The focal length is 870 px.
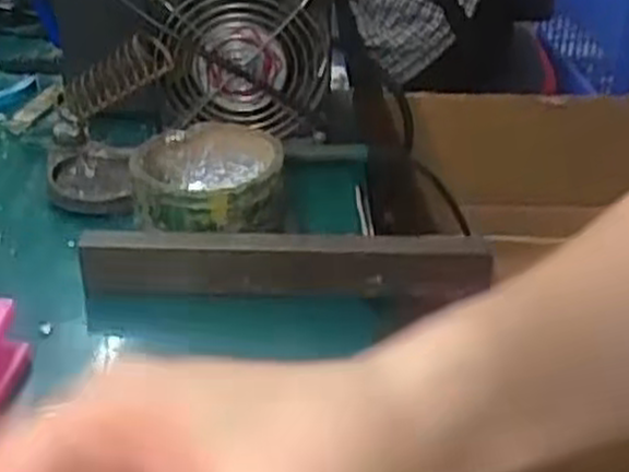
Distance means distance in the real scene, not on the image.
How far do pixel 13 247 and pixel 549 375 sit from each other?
329mm

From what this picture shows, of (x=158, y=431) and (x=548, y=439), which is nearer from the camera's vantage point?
(x=158, y=431)

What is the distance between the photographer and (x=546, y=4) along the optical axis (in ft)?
4.38

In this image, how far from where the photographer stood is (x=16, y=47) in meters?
0.69

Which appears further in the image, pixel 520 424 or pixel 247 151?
pixel 247 151

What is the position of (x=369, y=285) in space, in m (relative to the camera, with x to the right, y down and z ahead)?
(0.028, 0.026, 0.463)

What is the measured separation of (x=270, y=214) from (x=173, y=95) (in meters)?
0.15

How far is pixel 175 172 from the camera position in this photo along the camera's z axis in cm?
55.5

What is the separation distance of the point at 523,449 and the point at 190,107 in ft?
1.23

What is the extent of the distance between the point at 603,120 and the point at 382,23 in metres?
0.34

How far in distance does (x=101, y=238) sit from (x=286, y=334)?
0.378 ft

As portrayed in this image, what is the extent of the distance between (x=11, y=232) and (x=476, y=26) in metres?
0.86

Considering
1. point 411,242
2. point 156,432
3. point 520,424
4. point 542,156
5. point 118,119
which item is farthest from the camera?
point 542,156

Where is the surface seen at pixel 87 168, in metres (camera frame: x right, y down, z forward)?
(-0.152, -0.045, 0.569)

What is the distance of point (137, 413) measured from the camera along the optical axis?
220 millimetres

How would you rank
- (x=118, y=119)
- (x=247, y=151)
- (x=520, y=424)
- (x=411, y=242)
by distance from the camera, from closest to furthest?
(x=520, y=424) < (x=411, y=242) < (x=247, y=151) < (x=118, y=119)

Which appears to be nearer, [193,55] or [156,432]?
[156,432]

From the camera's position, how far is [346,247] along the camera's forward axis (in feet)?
1.50

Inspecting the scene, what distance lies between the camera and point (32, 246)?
1.643ft

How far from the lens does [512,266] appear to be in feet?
2.88

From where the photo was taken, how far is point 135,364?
0.23m

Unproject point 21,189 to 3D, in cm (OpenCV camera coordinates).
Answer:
(-19.2, -3.0, 55.1)

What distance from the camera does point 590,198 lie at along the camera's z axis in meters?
1.29
